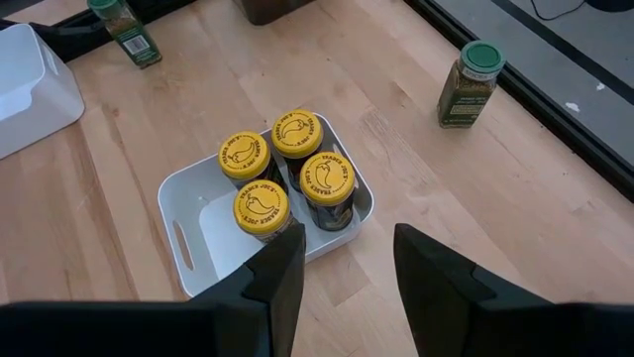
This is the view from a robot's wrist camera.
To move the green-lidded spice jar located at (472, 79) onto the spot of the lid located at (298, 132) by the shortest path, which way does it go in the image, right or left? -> left
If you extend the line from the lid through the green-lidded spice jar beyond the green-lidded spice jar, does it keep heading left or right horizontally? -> right
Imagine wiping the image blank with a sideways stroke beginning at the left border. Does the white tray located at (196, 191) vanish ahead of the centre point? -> yes
